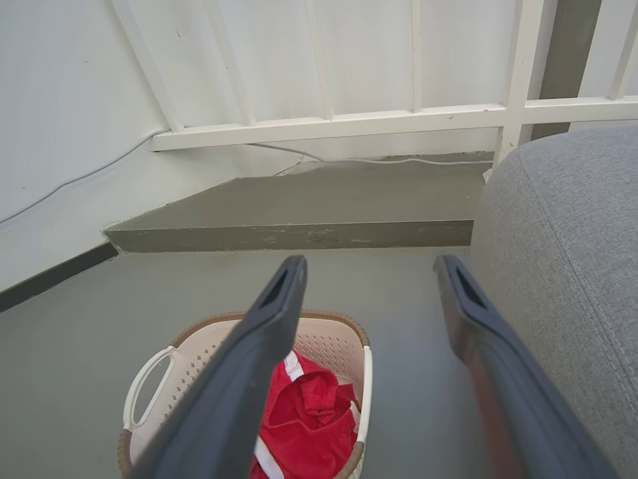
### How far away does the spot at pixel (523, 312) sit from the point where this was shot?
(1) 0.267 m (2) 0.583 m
1

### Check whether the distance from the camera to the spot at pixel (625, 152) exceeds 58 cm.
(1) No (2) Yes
1

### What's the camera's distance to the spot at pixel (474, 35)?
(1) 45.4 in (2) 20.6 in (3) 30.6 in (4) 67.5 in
3

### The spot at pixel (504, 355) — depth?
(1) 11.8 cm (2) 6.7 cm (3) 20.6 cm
2

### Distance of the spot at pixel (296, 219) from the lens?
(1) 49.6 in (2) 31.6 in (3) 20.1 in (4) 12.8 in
2

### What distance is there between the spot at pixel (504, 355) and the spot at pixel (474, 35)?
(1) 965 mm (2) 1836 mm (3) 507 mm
1

